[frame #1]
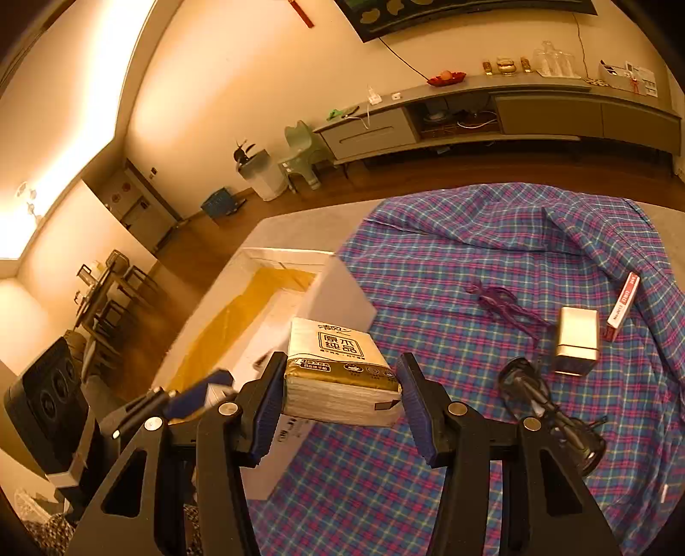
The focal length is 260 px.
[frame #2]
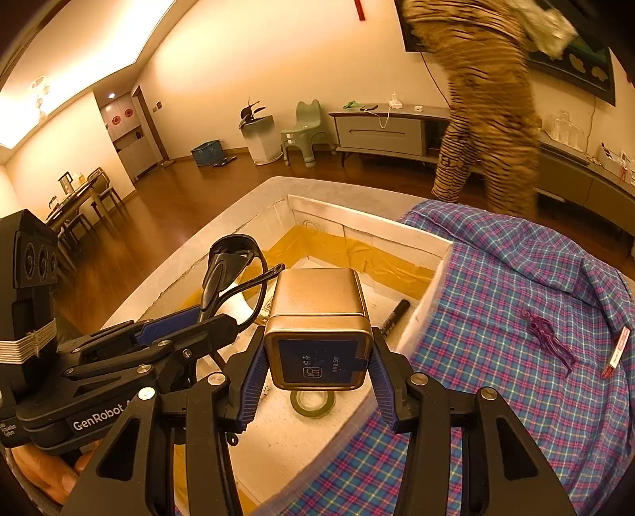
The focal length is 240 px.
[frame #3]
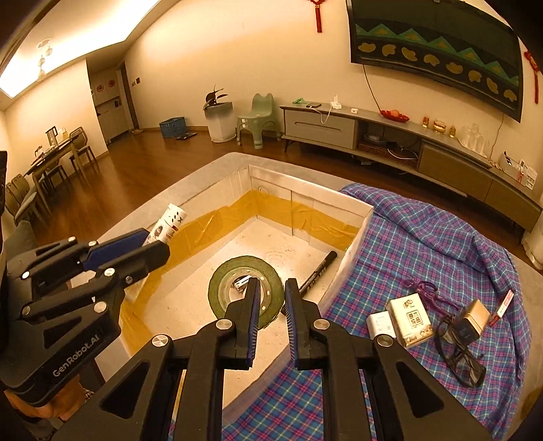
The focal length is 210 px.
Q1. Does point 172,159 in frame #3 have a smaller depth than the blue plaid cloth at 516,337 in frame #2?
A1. Nope

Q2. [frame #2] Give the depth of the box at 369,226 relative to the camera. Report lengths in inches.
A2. 9.9 inches

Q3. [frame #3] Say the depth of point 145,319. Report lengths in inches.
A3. 10.5 inches

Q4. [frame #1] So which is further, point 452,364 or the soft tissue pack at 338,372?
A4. Point 452,364

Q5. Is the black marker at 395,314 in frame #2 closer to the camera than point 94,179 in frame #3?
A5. Yep

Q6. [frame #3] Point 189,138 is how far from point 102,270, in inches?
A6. 118.1 inches

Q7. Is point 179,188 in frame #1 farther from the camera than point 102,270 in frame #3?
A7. Yep

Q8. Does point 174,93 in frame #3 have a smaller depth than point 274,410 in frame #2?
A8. Nope

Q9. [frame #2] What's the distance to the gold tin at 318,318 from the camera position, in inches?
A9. 4.0 inches

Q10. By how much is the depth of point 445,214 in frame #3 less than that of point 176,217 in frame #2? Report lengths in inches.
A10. 60.1 inches

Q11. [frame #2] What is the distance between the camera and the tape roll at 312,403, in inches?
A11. 9.3 inches

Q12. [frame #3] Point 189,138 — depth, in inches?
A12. 101.4 inches

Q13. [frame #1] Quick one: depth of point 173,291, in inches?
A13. 95.1 inches

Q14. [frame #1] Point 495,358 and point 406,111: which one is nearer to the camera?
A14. Point 495,358

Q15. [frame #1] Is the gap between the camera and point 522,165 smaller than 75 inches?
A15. Yep

